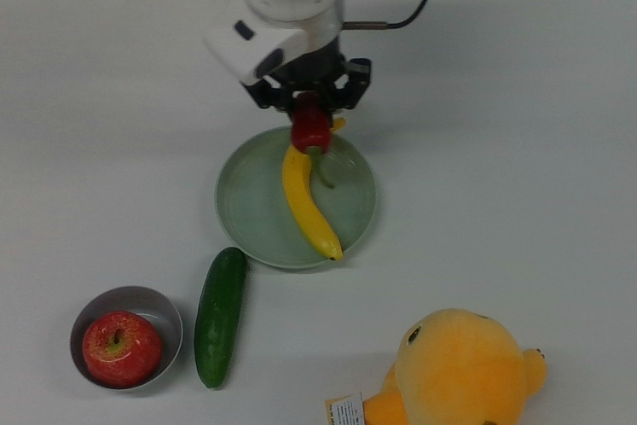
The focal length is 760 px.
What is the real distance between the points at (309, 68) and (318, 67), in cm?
0.9
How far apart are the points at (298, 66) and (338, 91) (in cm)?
11.5
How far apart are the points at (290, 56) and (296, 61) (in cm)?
3.3
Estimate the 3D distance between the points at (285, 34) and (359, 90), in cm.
15.9
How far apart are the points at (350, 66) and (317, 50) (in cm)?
7.8
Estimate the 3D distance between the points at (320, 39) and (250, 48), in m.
0.065
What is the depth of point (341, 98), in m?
0.821
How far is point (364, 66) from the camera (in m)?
0.778
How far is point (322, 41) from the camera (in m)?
0.681
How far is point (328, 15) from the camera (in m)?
0.657
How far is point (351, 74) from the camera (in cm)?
78.0
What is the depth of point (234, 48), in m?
0.659
